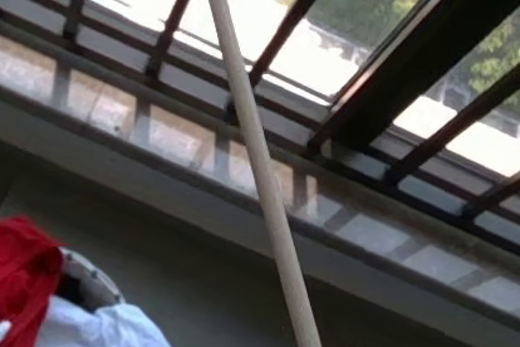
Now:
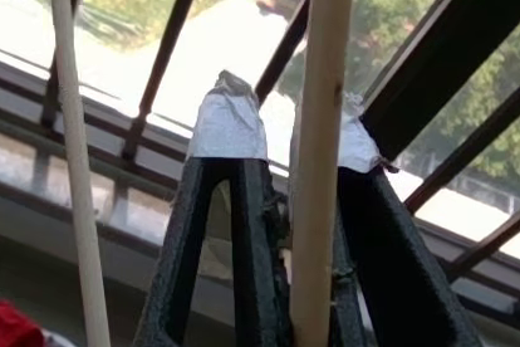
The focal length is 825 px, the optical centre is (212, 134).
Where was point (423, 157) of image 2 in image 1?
[456, 88]
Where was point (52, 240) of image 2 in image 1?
[71, 155]
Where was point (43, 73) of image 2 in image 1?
out of view
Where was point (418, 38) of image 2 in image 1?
out of view
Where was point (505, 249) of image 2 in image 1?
out of view
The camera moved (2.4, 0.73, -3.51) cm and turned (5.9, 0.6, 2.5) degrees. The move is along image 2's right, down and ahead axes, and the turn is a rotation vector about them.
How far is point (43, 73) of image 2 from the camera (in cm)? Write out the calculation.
Match in image 1: out of view, so can't triangulate
Depth by eye ≈ 116.5 cm
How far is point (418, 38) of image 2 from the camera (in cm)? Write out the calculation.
Match in image 1: out of view, so can't triangulate
Depth by eye ≈ 86.8 cm
